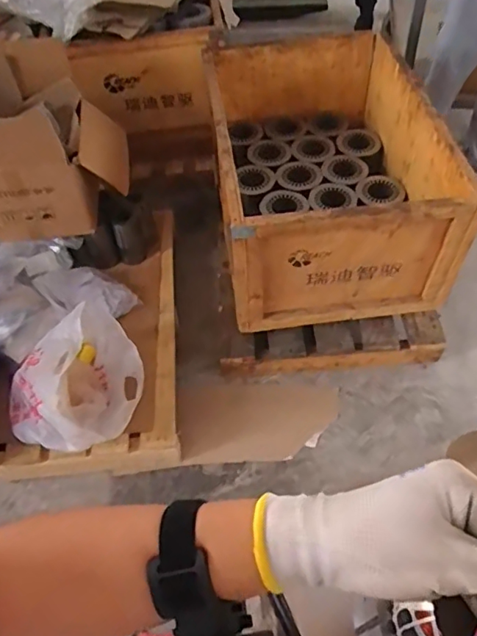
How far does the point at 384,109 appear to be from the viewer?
1.760 meters

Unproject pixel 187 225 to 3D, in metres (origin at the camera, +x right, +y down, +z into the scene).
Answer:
(-0.196, -0.357, 1.989)

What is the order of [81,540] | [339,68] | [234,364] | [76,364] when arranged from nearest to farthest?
1. [81,540]
2. [76,364]
3. [234,364]
4. [339,68]

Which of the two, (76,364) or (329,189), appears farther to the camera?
(329,189)

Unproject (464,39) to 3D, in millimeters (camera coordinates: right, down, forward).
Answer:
(748, -922, 1681)

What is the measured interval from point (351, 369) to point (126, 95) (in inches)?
51.61

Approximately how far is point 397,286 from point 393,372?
0.327 meters

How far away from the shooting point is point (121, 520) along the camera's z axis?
31.6cm

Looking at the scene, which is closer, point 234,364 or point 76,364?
point 76,364

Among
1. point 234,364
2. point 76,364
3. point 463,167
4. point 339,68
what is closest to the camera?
point 463,167

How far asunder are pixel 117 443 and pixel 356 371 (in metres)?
0.759

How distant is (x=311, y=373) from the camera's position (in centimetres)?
167.8

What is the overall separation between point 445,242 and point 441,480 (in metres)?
1.175

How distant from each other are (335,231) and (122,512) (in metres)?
1.048

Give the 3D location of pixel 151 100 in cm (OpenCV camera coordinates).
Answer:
(-33.9, -84.4, 201.0)

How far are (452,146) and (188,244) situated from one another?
964 mm

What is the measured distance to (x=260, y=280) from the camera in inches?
54.50

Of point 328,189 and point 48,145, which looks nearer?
point 48,145

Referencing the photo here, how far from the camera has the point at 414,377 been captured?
1.659 metres

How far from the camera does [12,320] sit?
1543 mm

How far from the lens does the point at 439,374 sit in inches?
65.23

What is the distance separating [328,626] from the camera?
535 mm

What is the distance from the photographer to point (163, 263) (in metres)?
1.882
